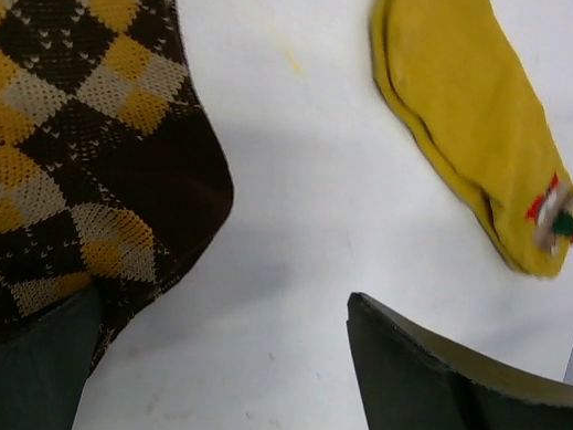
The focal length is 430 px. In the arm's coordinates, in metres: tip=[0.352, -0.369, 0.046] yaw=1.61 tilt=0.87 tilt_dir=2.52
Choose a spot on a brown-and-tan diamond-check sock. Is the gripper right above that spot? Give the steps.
Brown-and-tan diamond-check sock: at (32, 168)
Going straight down, the gripper lands at: (182, 279)
Offset right in the picture ≈ -0.053 m
Offset up in the picture ≈ 0.045 m
Picture right, in the arm's axes = (cos(yaw), sin(yaw)) = (cos(1.61), sin(1.61)) = (-0.039, 0.999)
Picture up, in the arm's axes = (-sin(yaw), cos(yaw)) = (-0.999, -0.039)
Move = offset right · picture right + offset up · picture up = -0.053 · (-0.039, 0.999) + 0.045 · (-0.999, -0.039) = (-0.043, -0.055) m
Goal = tip + move = (0.352, -0.369) + (-0.043, -0.055) = (0.309, -0.424) m
Distance to move = √((-0.043)² + (-0.055)²) = 0.070 m
Lined up (within 0.02 m)? 0.070 ≥ 0.02, so no
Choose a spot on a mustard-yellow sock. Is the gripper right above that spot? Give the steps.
Mustard-yellow sock: at (484, 125)
Going straight down, the gripper lands at: (182, 279)
Offset right in the picture ≈ 0.193 m
Offset up in the picture ≈ 0.065 m
Picture right, in the arm's axes = (cos(yaw), sin(yaw)) = (cos(1.61), sin(1.61)) = (-0.039, 0.999)
Picture up, in the arm's axes = (-sin(yaw), cos(yaw)) = (-0.999, -0.039)
Move = offset right · picture right + offset up · picture up = 0.193 · (-0.039, 0.999) + 0.065 · (-0.999, -0.039) = (-0.072, 0.190) m
Goal = tip + move = (0.352, -0.369) + (-0.072, 0.190) = (0.280, -0.179) m
Distance to move = √((-0.072)² + 0.190²) = 0.203 m
Lined up (within 0.02 m)? 0.203 ≥ 0.02, so no
